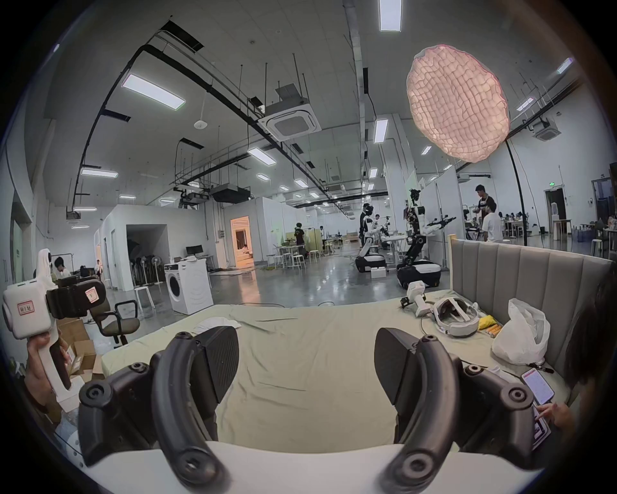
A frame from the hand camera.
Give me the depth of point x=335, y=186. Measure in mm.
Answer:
7959 mm.
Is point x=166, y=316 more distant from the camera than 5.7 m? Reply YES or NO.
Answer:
NO.
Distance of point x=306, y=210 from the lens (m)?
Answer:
7.995 m.
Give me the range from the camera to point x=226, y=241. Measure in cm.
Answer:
787.8 cm.
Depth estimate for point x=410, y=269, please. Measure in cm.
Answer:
245.1 cm.
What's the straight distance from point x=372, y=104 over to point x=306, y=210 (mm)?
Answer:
5110 mm.
